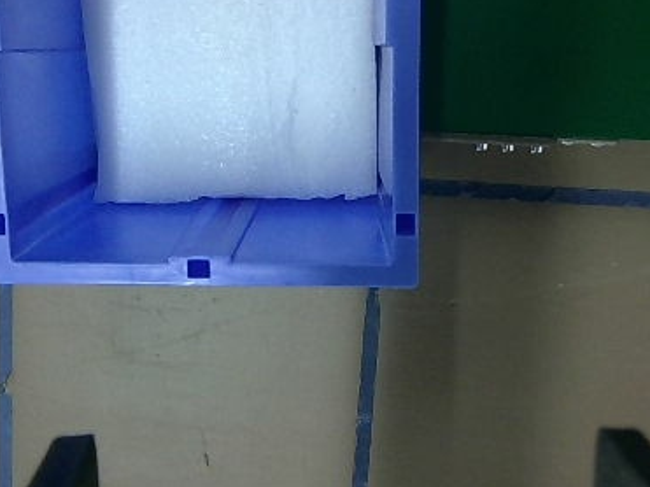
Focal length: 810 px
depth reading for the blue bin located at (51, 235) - 42.3 cm
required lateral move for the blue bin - left
